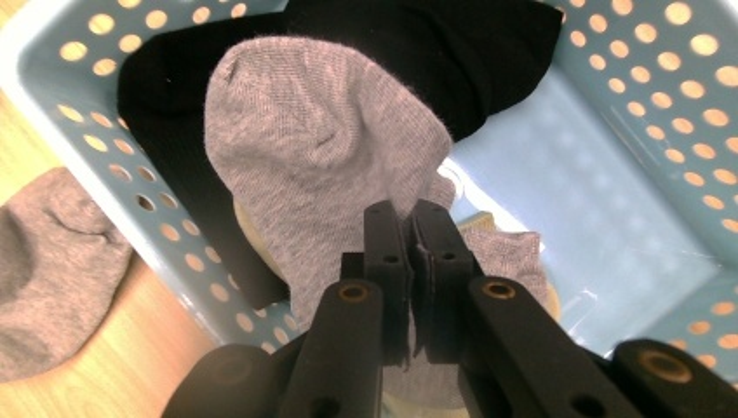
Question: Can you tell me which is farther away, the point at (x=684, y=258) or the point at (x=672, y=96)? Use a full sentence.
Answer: When the point at (x=684, y=258) and the point at (x=672, y=96) are compared by camera distance, the farther is the point at (x=684, y=258).

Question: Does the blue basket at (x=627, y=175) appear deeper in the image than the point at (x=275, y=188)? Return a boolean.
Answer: True

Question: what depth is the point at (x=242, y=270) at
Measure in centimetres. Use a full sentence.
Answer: From the look of it, the point at (x=242, y=270) is 16.5 centimeters from the camera.

